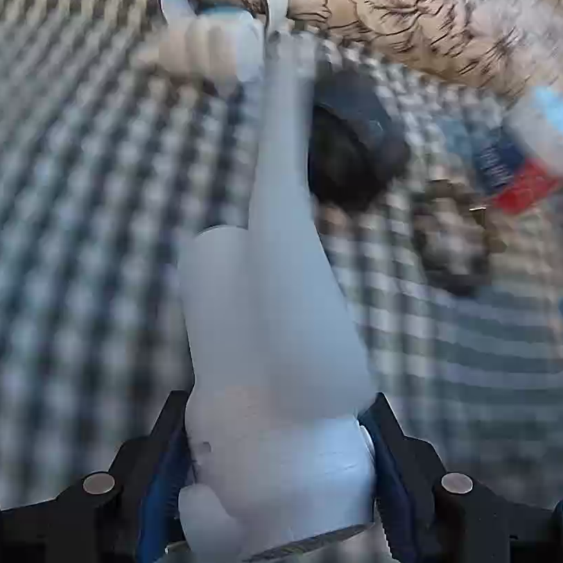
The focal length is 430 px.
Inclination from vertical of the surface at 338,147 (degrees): 25
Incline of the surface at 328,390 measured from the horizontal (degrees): 8
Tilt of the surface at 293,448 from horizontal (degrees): 21
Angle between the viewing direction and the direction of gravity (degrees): 35
